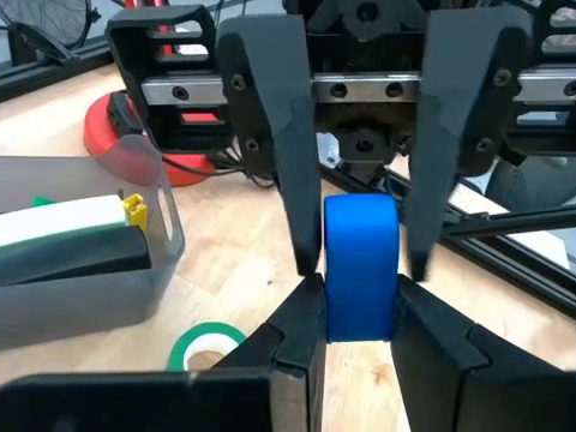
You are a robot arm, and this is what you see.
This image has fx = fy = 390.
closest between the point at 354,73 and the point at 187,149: The point at 354,73
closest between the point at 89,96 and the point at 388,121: The point at 388,121
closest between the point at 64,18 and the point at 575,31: The point at 575,31
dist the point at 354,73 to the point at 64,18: 205.6 centimetres
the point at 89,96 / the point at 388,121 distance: 43.1 centimetres
